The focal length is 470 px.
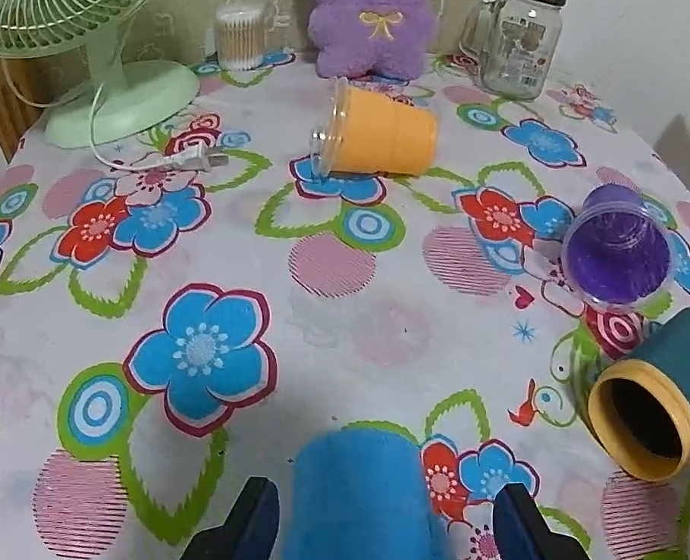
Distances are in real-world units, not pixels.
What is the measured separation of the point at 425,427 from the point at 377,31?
1.323 ft

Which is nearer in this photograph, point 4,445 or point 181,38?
point 4,445

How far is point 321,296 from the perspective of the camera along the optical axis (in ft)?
0.889

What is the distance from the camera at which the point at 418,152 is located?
328 millimetres

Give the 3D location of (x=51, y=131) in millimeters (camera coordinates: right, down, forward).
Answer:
(-305, -170, 403)

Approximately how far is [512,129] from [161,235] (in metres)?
0.340

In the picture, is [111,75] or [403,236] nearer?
[403,236]

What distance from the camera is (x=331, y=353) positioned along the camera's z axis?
0.805 feet

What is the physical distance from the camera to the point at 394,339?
25.3cm

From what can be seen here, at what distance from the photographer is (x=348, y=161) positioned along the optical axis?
0.323m

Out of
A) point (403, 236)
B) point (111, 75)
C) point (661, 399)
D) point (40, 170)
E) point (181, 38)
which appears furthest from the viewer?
point (181, 38)

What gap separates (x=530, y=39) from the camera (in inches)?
16.86

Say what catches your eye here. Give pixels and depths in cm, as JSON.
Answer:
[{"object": "blue cup", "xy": [369, 525], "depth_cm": 13.1}]

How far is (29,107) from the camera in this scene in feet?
1.465

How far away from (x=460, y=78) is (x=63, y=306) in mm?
477

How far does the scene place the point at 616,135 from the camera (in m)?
0.469

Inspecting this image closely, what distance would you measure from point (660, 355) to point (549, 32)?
39.2cm

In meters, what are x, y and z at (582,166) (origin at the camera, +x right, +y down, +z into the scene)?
(0.224, -0.119, 0.402)
